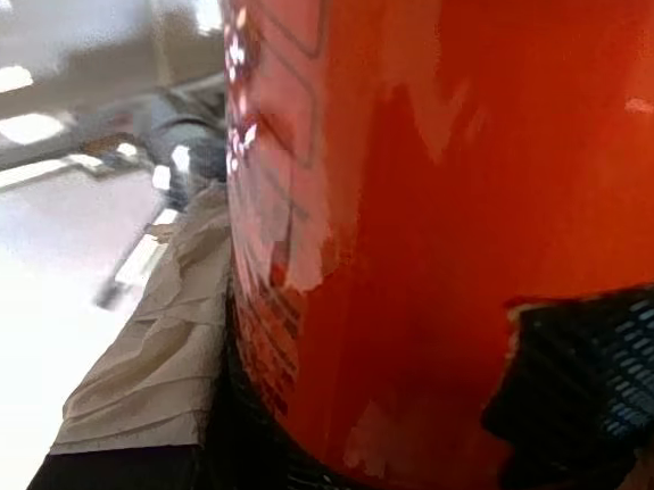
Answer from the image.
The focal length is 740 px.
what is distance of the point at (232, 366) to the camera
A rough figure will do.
3 in
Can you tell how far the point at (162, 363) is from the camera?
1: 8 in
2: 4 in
2
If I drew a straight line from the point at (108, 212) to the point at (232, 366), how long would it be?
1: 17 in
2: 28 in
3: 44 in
1
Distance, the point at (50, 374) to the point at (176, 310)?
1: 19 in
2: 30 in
1
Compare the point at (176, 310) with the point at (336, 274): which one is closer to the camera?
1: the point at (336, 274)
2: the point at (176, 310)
1
